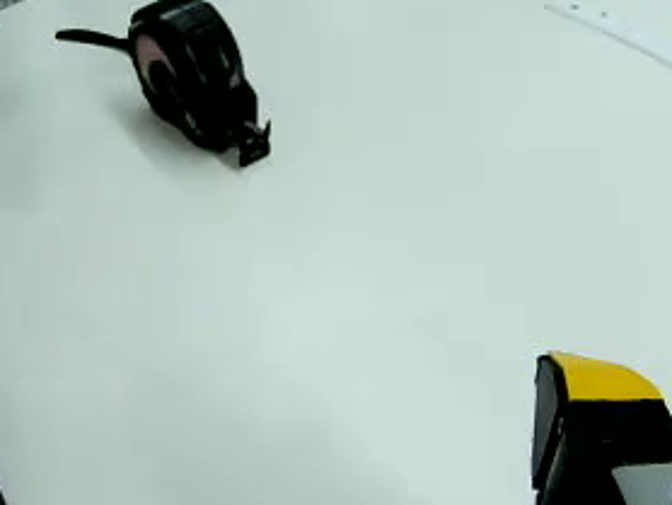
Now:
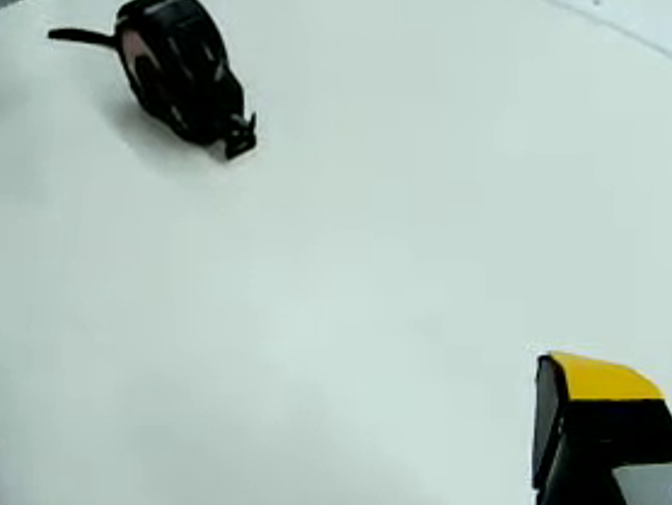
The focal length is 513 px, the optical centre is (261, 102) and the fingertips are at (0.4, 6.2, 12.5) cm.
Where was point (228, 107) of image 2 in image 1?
[242, 114]
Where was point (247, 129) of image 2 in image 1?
[262, 137]
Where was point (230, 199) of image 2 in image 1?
[238, 203]
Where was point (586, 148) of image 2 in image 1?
[592, 159]
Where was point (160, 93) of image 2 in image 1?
[174, 98]
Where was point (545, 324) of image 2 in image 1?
[544, 328]
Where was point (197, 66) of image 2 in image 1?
[212, 72]
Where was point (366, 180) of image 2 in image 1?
[377, 188]
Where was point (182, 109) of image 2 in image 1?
[196, 116]
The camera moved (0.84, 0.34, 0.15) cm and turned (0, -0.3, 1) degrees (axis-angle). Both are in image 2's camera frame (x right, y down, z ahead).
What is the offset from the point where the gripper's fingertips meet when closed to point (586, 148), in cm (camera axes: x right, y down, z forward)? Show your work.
Match in image 1: (592, 159)
Lens distortion: too large to triangulate
Depth by eye ≈ 26.6 cm
Right of the camera ≈ 19.7 cm
Down from the camera ≈ 2.8 cm
From the fingertips = (right, down, depth) - fingertips = (19.7, 2.8, 26.6) - (0.4, 6.2, 12.5) = (19.3, -3.4, 14.1) cm
Between the fingers? no
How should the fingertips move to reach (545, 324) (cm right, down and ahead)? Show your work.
Match in image 1: (544, 328)
Lens distortion: too large to triangulate
Depth by eye ≈ 18.6 cm
Right of the camera ≈ 12.5 cm
Down from the camera ≈ 9.8 cm
From the fingertips = (right, down, depth) - fingertips = (12.5, 9.8, 18.6) - (0.4, 6.2, 12.5) = (12.1, 3.6, 6.1) cm
Between the fingers? no
